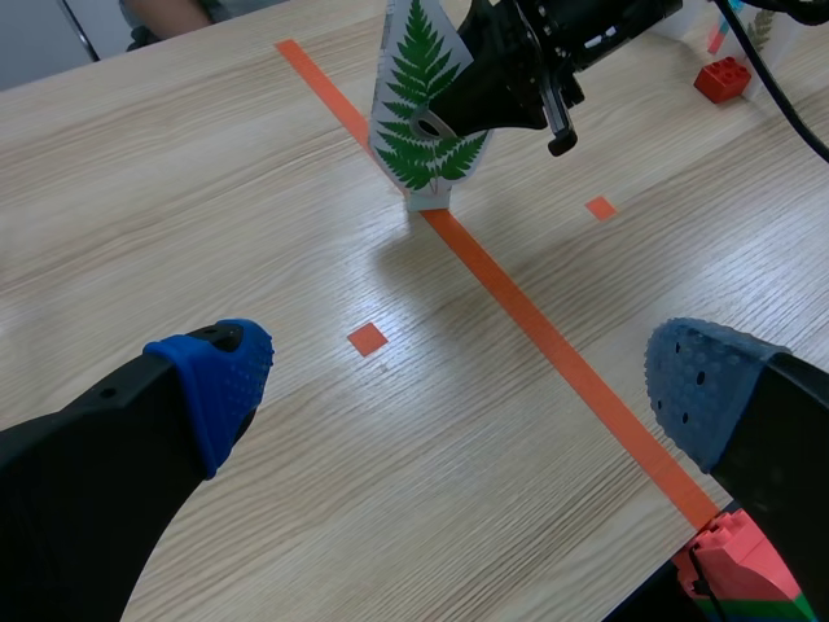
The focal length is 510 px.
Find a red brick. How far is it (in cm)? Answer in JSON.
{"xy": [723, 80], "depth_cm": 46.7}
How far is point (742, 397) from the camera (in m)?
0.080
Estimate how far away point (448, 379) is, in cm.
33.1
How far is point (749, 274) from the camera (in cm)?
38.0
